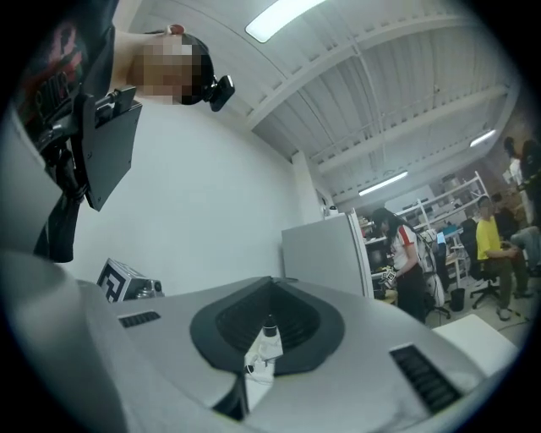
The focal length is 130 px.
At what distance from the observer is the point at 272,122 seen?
4.885 ft

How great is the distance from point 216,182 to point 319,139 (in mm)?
1752

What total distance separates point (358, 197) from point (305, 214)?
8.726 ft

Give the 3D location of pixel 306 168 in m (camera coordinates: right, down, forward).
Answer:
(0.515, -0.661, 1.767)

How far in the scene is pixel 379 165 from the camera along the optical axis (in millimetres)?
2233

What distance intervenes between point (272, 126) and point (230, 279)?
1.822 m

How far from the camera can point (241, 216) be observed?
902 mm

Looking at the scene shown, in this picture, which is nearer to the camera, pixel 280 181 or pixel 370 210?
pixel 280 181

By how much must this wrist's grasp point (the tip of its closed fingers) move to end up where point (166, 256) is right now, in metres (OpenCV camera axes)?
(-0.478, 0.146, 0.374)

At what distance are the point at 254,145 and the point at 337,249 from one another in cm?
132.7

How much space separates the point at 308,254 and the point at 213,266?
599 mm

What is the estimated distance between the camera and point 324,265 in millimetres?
747

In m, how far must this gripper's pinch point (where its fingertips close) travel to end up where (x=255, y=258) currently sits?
0.811

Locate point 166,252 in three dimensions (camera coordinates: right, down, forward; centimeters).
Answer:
(-48.7, 18.0, 48.6)

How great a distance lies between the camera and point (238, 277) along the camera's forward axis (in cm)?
72.1

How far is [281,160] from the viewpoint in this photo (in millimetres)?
1729

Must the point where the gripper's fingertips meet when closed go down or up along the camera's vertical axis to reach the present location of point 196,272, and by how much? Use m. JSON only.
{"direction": "down", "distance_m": 0.244}

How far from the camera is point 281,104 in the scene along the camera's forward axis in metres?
1.270

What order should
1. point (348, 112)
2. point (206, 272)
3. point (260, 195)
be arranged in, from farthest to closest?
point (348, 112), point (260, 195), point (206, 272)

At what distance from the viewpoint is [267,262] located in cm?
93.3

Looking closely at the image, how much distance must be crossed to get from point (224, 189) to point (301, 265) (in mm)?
750

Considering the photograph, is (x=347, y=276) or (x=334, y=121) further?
(x=334, y=121)

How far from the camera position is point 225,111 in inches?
45.97

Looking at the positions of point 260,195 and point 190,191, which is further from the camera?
point 260,195

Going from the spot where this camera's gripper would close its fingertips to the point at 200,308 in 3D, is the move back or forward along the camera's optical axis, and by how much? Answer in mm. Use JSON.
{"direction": "back", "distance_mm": 50}

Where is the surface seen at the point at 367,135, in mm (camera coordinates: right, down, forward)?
(1592, -1297, 1618)

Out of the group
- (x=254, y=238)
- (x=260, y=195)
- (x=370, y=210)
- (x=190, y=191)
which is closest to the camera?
(x=190, y=191)
